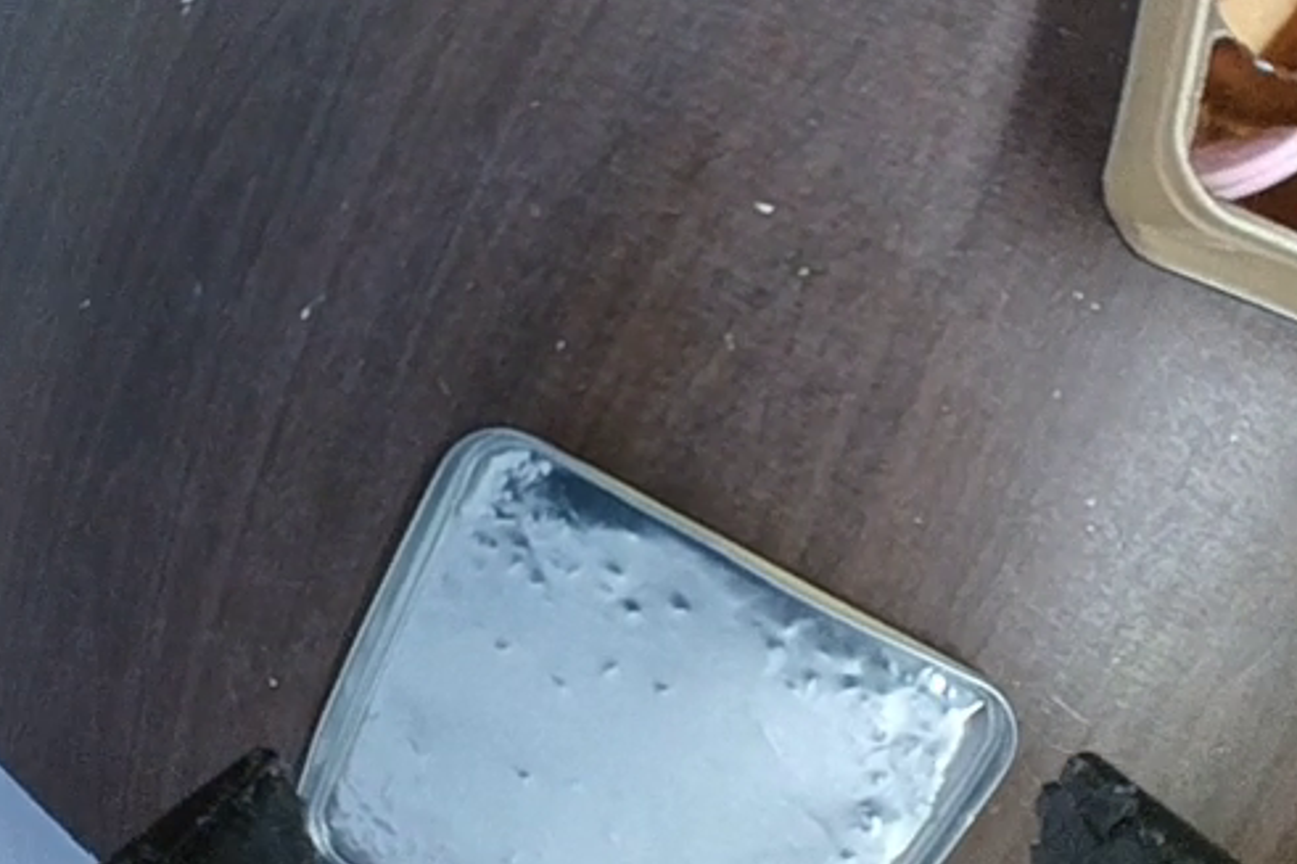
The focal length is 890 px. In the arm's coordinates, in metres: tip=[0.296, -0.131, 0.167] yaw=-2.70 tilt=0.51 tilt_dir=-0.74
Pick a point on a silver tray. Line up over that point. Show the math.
Silver tray: pixel (606, 741)
Going straight down, the gripper lands at: (786, 572)
Error right in the image ≈ -0.053 m
Error up in the image ≈ -0.057 m
Image right, in the arm's axes = (cos(yaw), sin(yaw)) = (cos(-2.70), sin(-2.70)) = (-0.904, -0.427)
Image up, in the arm's axes = (-sin(yaw), cos(yaw)) = (0.427, -0.904)
Move = error right * image right + error up * image up = -0.053 * (-0.904, -0.427) + (-0.057) * (0.427, -0.904) = (0.024, 0.074) m
Target = tip + move = (0.296, -0.131) + (0.024, 0.074) = (0.320, -0.057) m
Distance to move = sqrt(0.024^2 + 0.074^2) = 0.078 m
Lined up before moving (within 0.02 m)? 0.078 >= 0.02, so no
